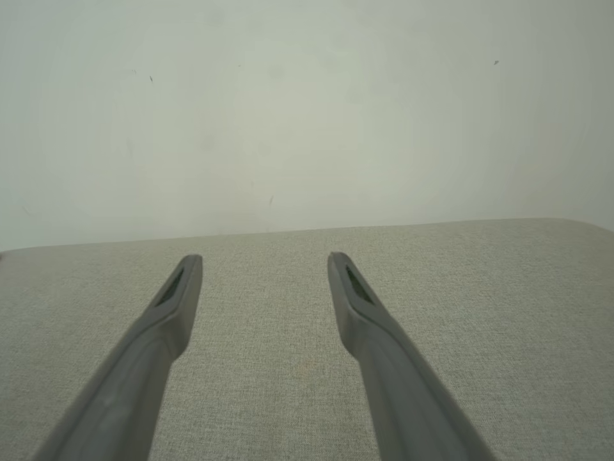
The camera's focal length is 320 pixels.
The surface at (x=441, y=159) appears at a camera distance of 57 centimetres.
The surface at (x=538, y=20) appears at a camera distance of 49 centimetres.
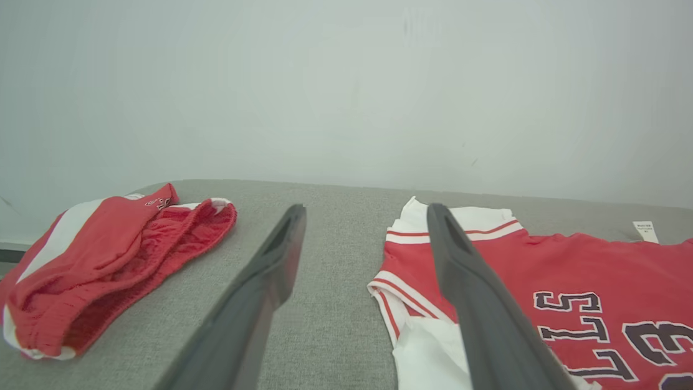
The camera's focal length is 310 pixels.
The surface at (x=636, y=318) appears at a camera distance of 25 centimetres.
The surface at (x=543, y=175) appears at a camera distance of 65 centimetres.
